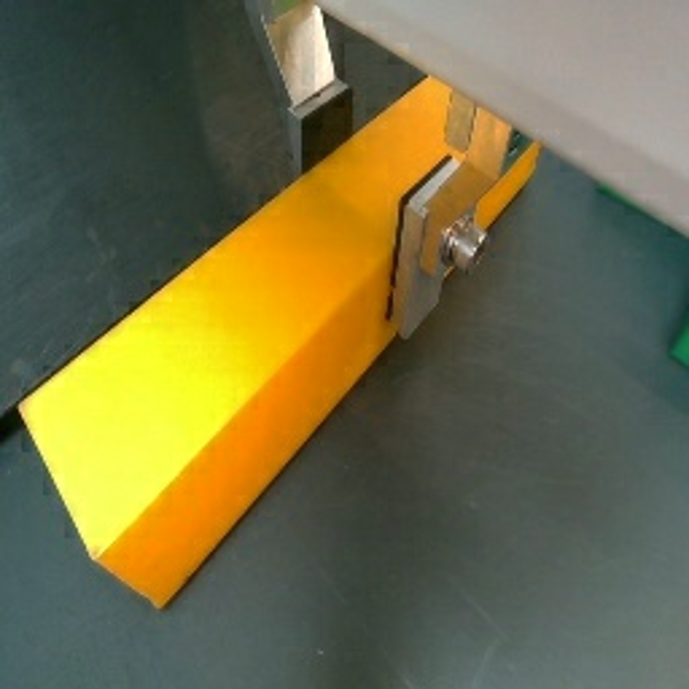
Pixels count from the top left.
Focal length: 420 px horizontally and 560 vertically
Seen from the camera, the surface at (558, 553) lies at a depth of 11.7 cm.
Along the camera's viewing axis, the surface at (485, 501) is 12.5 cm out.
Of the surface at (491, 152) and the surface at (90, 216), the lower depth value goes to the surface at (491, 152).
From the lens, the surface at (208, 348) is about 10.1 cm away.
